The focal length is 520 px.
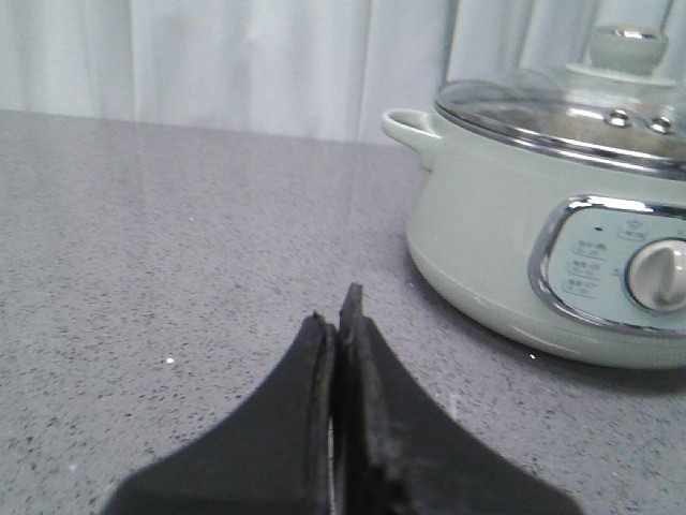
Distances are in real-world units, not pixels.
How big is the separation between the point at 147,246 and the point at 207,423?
0.203m

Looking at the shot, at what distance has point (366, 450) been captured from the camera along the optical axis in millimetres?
74

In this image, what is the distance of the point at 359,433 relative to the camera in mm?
83

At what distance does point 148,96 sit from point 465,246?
22.34 inches

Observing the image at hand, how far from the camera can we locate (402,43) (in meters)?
0.716

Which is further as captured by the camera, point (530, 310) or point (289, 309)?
point (289, 309)

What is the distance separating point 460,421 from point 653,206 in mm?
148

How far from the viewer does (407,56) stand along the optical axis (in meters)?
0.725

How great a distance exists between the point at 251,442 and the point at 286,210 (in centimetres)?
45.4

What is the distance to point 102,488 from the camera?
22.2cm

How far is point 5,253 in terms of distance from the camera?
39.0 centimetres

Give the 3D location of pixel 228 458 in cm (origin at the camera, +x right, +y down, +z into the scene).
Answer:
(-1.4, 2.7, 6.3)

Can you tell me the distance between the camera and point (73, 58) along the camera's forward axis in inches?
27.78

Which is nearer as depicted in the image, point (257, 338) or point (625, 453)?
point (625, 453)

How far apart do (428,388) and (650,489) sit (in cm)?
11.3

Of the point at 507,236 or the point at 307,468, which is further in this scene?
the point at 507,236

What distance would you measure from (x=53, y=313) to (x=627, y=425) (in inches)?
13.42

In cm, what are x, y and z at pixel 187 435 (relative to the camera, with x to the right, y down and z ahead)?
(-7.5, 9.6, 25.2)

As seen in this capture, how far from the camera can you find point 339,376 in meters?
0.115

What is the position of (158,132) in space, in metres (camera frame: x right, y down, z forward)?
(-0.253, -0.138, 0.719)

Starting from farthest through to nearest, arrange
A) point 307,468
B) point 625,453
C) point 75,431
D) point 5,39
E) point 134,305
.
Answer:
point 5,39 > point 134,305 > point 625,453 > point 75,431 > point 307,468

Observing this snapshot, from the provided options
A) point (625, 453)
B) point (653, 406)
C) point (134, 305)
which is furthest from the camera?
point (134, 305)

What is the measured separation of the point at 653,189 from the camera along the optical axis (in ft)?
0.881
